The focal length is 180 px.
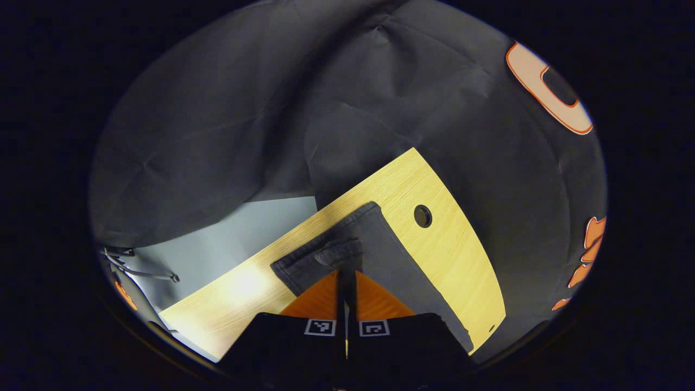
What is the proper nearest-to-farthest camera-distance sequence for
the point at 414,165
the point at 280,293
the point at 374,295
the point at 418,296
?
the point at 374,295, the point at 280,293, the point at 418,296, the point at 414,165

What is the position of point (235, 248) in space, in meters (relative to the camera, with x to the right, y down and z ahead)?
(-0.626, 0.315, 0.804)

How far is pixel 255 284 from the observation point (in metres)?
0.21

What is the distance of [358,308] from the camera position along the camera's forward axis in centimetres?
8.4

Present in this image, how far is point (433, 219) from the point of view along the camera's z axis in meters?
0.38

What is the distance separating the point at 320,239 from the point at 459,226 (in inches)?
15.33

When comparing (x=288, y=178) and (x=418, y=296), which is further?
(x=288, y=178)

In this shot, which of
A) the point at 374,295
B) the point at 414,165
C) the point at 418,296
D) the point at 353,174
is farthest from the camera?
the point at 353,174

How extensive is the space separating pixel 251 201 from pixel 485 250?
3.816ft

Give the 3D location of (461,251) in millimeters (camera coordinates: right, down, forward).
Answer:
(316, 164, 384)

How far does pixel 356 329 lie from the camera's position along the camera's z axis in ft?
0.20

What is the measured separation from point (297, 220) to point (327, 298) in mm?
946

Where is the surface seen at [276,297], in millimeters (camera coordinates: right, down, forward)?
(-108, 172, 211)

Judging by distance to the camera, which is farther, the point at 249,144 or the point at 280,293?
the point at 249,144

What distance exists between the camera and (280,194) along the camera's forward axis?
943mm

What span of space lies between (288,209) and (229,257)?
492 mm

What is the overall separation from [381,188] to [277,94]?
0.37m

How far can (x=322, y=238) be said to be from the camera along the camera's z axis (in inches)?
10.44

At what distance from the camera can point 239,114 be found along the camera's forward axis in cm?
32.4

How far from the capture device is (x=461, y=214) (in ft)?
1.41

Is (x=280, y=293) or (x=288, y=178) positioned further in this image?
(x=288, y=178)

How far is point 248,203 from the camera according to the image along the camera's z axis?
2.978ft

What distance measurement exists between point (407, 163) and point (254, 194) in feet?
2.55
